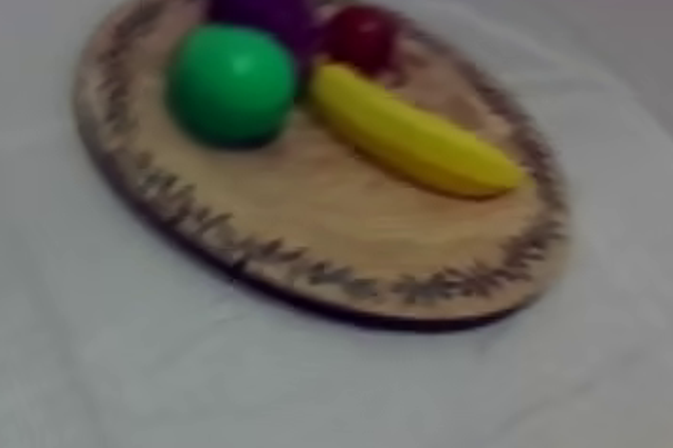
<question>will need to grip the banana, how wide is it
[centimeters]</question>
<answer>It measures about 3.9 centimeters.</answer>
<question>The length of the banana is what? [centimeters]</question>
<answer>I make the banana about 13.0 centimeters.</answer>
<question>Camera-wise, the wooden board or the small red fruit, which is closer?</question>
<answer>The wooden board is closer.</answer>
<question>Range to the banana? [centimeters]</question>
<answer>That's 38.9 centimeters.</answer>
<question>Range to the green pear? [centimeters]</question>
<answer>Roughly 35.0 centimeters from the viewpoint.</answer>
